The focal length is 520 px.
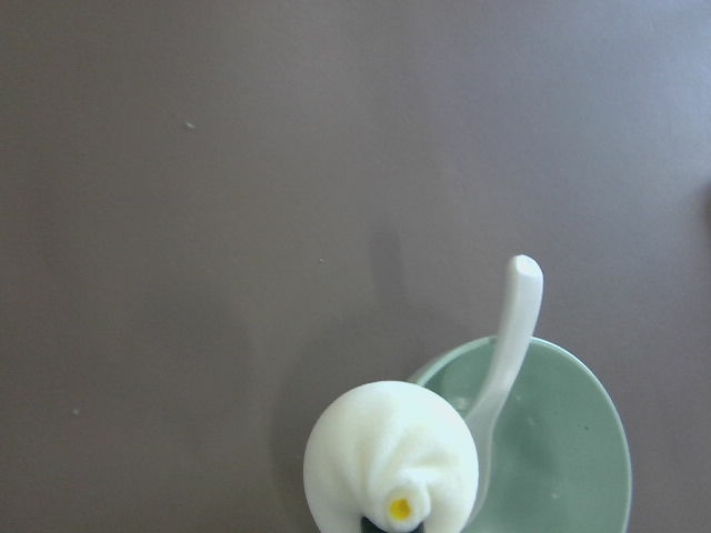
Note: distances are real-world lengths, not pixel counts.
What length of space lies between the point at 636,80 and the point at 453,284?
0.730 ft

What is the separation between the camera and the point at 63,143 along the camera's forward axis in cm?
24.3

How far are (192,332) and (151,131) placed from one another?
4.02 inches

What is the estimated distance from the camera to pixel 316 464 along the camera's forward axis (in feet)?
0.490

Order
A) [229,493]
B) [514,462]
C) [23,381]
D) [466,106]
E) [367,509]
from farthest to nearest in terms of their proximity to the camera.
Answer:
[466,106], [514,462], [229,493], [23,381], [367,509]

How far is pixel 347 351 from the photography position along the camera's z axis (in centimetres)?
27.4

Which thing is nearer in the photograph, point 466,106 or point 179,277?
point 179,277

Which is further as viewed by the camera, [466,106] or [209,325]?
[466,106]

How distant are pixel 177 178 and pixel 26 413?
0.126 metres

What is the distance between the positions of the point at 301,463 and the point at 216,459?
42mm

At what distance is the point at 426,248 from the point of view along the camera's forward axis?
0.299 metres

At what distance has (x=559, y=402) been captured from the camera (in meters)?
0.272

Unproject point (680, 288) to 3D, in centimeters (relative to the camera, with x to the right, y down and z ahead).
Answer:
(22.8, 1.3, 36.3)

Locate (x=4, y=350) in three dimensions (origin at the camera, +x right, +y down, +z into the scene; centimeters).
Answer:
(-15.2, 3.5, 22.3)

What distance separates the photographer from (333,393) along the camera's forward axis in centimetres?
26.9

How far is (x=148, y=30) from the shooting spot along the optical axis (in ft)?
0.865

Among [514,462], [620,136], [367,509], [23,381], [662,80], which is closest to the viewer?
[367,509]

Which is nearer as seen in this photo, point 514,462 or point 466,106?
point 514,462

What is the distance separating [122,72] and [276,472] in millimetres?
212

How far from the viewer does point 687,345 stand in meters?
0.357

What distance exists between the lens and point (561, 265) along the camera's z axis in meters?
0.330

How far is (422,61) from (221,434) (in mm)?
242

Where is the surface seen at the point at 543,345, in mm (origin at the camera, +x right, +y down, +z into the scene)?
(94, 38, 260)
